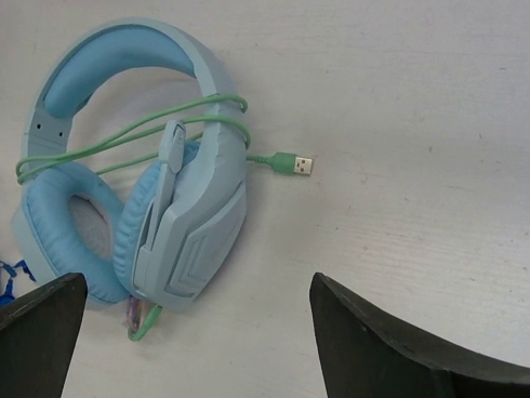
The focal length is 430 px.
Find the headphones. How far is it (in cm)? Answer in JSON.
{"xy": [172, 235], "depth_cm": 25.5}
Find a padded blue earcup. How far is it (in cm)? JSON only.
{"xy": [126, 238], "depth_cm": 26.7}
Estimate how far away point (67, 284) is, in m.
0.135
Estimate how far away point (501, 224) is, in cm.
26.4
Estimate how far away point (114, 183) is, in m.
0.385
